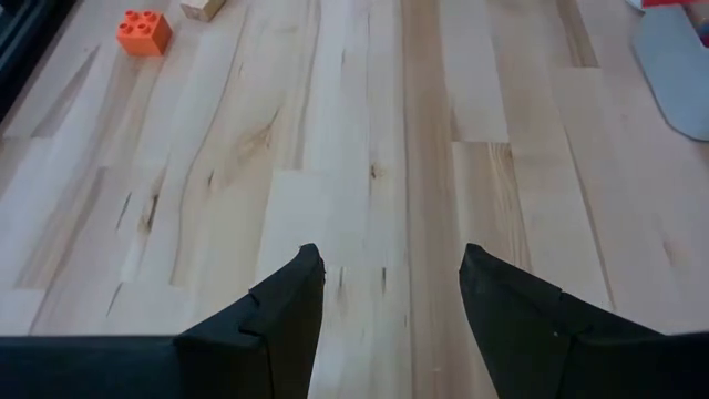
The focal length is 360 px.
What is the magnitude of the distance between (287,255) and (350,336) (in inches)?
2.55

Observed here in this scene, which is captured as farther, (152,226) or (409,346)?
(152,226)

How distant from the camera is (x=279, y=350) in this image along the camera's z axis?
0.213 feet

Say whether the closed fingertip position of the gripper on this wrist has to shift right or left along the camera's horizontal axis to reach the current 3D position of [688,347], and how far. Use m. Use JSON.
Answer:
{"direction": "right", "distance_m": 0.027}

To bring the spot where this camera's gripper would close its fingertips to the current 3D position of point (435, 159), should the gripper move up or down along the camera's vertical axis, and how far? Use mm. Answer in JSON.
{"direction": "up", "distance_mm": 51}

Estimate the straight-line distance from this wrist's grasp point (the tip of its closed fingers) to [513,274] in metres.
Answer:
0.037

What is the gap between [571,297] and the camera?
7.2cm

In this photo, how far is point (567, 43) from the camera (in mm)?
314

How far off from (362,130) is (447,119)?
6.6 centimetres

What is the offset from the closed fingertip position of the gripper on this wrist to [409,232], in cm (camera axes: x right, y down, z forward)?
(2.4, 0.0, 12.9)

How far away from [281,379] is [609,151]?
290mm

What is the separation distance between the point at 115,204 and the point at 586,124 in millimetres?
354

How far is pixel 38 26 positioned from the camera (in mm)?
321

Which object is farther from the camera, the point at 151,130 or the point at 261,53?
the point at 261,53

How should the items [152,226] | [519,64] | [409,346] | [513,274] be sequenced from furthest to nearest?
[519,64] > [152,226] > [409,346] > [513,274]

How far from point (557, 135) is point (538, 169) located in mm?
36

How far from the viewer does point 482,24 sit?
0.328 m

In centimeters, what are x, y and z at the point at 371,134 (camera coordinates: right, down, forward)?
(1.1, -5.2, 27.4)

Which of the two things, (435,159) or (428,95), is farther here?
(428,95)

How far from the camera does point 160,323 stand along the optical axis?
0.215 meters

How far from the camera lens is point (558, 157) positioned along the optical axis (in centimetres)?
26.2

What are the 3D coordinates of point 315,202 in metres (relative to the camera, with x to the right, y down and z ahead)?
(-0.030, 0.000, 0.249)

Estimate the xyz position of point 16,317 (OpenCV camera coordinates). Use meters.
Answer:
(-0.209, 0.070, 0.218)

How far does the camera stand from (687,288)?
0.714 ft

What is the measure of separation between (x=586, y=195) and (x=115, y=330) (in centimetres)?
31.7

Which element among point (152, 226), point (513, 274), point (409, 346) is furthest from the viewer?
point (152, 226)

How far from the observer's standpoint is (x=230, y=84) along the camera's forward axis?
0.301 m
